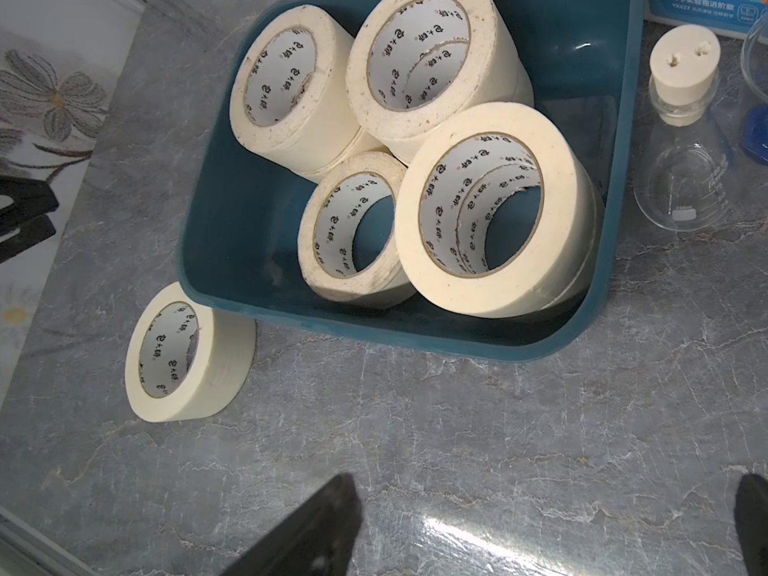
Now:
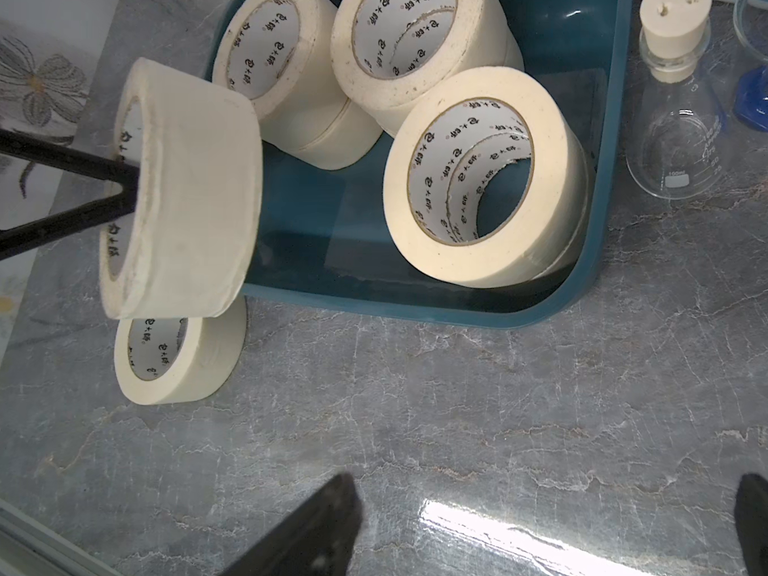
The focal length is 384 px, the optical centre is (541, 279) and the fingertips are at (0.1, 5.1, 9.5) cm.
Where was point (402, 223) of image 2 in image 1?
[413, 254]
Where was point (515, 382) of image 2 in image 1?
[521, 409]
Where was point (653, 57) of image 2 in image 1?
[663, 103]
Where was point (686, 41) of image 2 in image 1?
[694, 91]
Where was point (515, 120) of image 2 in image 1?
[525, 153]
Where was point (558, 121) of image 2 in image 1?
[568, 158]
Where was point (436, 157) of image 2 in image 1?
[447, 187]
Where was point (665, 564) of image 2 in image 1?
out of view
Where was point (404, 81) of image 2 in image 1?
[417, 113]
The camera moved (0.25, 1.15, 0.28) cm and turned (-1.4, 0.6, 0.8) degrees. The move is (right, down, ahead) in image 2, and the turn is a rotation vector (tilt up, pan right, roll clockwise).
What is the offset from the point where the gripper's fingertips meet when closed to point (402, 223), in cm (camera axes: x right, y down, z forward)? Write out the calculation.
In image 1: (413, 254)
Lens distortion: small, but non-square pixels can throw off triangulation
Estimated depth ≈ 22.4 cm
Right of the camera ≈ -8.1 cm
Down from the camera ≈ -3.0 cm
From the fingertips = (right, down, depth) - fingertips = (-8.1, -3.0, 22.4) - (0.1, 5.1, 9.5) = (-8.2, -8.1, 12.9) cm
Would the fingertips close on that exact spot? no
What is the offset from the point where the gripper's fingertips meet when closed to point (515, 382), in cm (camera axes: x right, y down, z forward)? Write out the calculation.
In image 1: (521, 409)
Lens distortion: small, but non-square pixels can throw off triangulation
Estimated depth ≈ 26.5 cm
Right of the camera ≈ -1.8 cm
Down from the camera ≈ 6.7 cm
From the fingertips = (right, down, depth) - fingertips = (-1.8, 6.7, 26.5) - (0.1, 5.1, 9.5) = (-1.9, 1.6, 17.0) cm
Would the fingertips close on that exact spot? no
